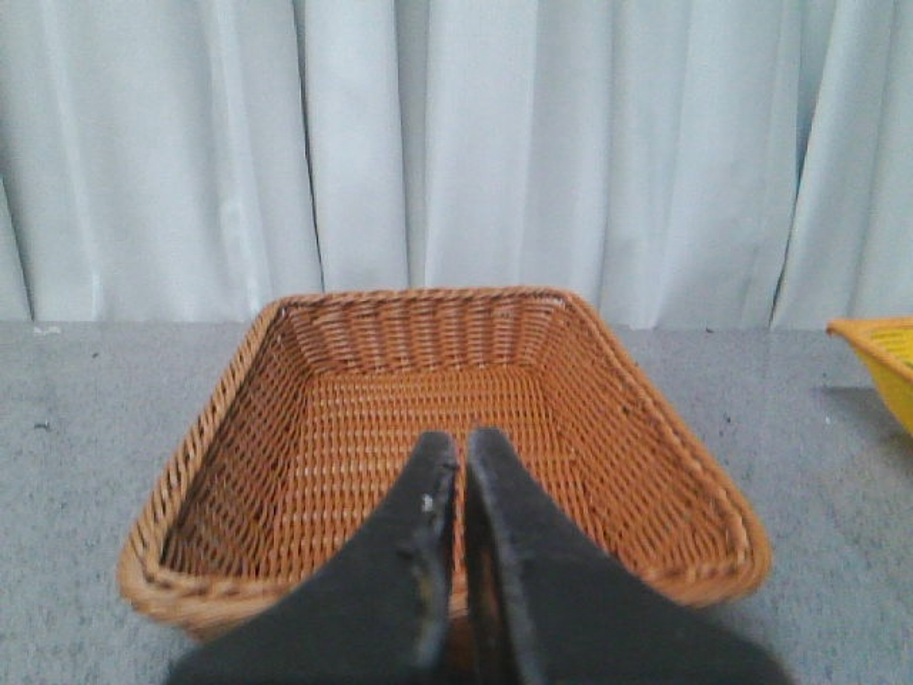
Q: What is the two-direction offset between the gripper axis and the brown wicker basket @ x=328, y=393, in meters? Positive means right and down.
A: -0.086, 0.156
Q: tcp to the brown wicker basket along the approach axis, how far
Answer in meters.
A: 0.352
